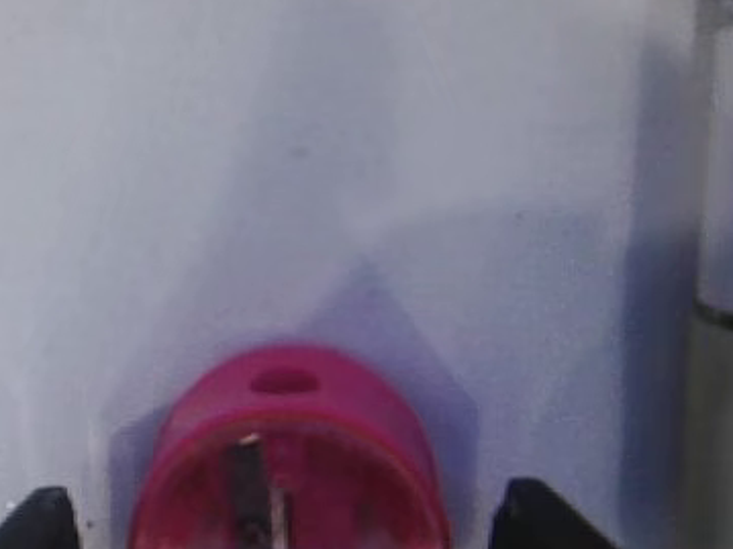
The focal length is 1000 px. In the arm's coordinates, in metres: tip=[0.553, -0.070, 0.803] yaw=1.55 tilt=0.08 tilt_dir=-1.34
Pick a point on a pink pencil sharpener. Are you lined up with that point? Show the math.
Pink pencil sharpener: at (290, 539)
Where the gripper would land: (277, 512)
Gap right in the picture ≈ 0.002 m
Gap up in the picture ≈ 0.003 m
Picture right, in the arm's axes = (cos(yaw), sin(yaw)) = (cos(1.55), sin(1.55)) = (0.021, 1.000)
Picture up, in the arm's axes = (-sin(yaw), cos(yaw)) = (-1.000, 0.021)
Move = gap right × picture right + gap up × picture up = 0.002 × (0.021, 1.000) + 0.003 × (-1.000, 0.021) = (-0.003, 0.002) m
New position = tip + move = (0.553, -0.070) + (-0.003, 0.002) = (0.550, -0.068) m
Length of the move = √((-0.003)² + 0.002²) = 0.004 m
Lined up (within 0.02 m)? 0.004 < 0.02, so yes
